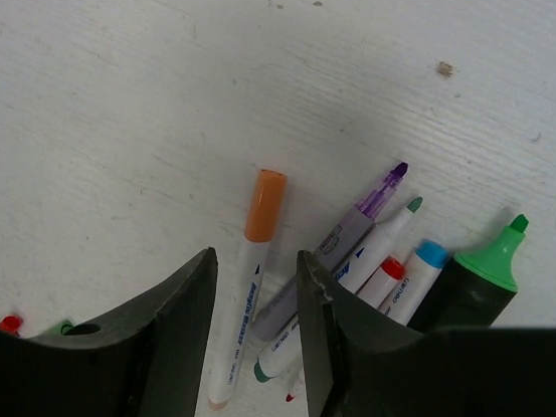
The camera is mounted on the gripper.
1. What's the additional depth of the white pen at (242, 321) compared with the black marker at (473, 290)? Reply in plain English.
Depth difference is 1.4 in.
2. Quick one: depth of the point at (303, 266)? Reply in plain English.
5.0 in, roughly.
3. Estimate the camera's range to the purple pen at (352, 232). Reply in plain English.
It's about 6.6 in away.
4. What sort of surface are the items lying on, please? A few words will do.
A flat, pale surface
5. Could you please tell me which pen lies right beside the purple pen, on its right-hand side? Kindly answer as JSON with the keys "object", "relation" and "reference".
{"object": "white pen with green ends", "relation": "next to", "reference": "purple pen"}
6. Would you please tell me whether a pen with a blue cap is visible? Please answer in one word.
Yes
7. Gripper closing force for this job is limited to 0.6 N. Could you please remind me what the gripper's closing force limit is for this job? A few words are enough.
0.6 N
